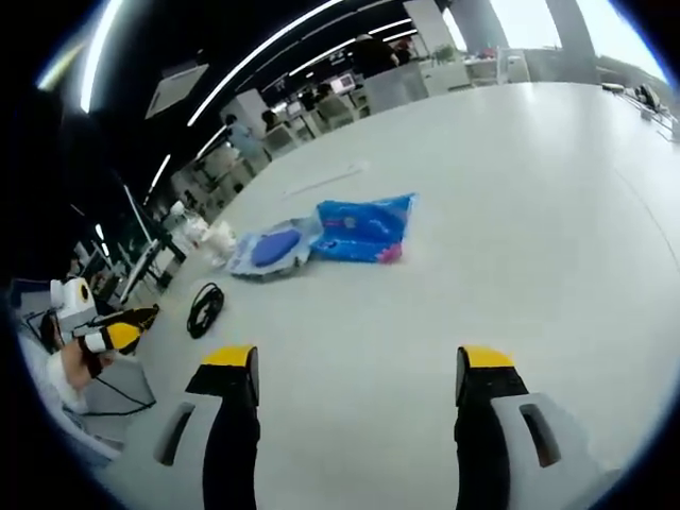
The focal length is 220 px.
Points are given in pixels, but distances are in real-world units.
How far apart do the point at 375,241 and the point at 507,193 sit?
0.174 metres

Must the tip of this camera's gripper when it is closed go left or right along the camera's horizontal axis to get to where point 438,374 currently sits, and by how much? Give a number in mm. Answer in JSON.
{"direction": "right", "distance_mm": 49}

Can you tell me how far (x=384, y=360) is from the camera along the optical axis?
0.160m

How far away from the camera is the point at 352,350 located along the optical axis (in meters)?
0.180

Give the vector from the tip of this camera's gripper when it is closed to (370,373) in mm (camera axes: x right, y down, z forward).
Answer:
(2, 44, 30)

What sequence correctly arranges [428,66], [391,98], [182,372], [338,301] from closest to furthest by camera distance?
[338,301], [182,372], [391,98], [428,66]

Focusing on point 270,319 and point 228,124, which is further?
point 228,124

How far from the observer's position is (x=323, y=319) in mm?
219

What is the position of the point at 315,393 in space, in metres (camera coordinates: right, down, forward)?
(-0.033, 0.126, 0.161)

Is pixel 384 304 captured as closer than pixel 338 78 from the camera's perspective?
Yes

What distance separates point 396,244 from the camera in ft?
0.774

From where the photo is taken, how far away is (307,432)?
0.441ft

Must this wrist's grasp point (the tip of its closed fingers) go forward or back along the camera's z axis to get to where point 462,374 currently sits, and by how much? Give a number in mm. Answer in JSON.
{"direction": "back", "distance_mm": 52}

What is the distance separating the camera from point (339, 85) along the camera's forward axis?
9.342ft

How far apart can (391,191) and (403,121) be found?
1.338ft

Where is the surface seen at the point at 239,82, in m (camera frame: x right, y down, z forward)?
(-2.842, -4.118, 3.926)

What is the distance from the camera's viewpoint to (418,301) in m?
0.186

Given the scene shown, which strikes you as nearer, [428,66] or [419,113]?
[419,113]

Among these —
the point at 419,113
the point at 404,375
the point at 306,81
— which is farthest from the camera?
the point at 306,81

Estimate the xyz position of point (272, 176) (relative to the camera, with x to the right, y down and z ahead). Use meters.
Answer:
(-0.327, -0.285, 0.836)

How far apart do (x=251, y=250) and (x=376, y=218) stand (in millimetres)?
267

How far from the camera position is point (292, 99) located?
300.4cm

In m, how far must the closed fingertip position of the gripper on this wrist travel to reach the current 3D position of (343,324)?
0.080

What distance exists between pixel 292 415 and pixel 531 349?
0.199m

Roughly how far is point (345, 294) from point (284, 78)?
3.888 meters

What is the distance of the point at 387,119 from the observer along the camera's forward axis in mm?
696

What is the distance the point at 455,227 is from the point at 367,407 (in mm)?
192
